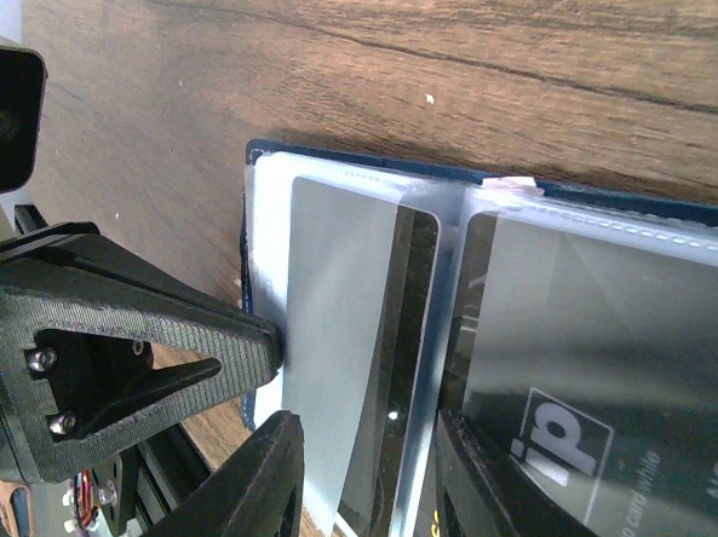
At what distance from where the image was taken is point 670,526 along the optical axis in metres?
0.07

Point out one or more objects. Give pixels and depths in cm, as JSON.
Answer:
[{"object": "printed card", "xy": [607, 392], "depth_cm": 7.3}]

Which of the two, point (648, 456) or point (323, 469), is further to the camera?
point (323, 469)

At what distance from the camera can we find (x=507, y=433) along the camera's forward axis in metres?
0.09

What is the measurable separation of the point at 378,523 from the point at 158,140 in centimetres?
19.0

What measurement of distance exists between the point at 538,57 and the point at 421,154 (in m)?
0.03

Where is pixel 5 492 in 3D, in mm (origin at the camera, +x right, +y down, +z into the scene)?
(-442, 281, 586)

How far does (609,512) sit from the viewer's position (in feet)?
0.24

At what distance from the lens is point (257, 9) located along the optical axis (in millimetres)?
156

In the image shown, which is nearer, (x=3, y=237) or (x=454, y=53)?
(x=454, y=53)

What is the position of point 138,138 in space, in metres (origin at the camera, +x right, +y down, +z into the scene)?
(-0.112, -0.066, 0.239)

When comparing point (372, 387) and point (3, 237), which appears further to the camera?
point (3, 237)

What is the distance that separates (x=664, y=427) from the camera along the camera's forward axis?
0.07 metres

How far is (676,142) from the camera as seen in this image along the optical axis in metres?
0.07

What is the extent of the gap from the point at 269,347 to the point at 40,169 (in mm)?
391

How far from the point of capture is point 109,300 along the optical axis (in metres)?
0.13

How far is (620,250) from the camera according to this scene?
0.07 m

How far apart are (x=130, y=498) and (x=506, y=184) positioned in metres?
0.29
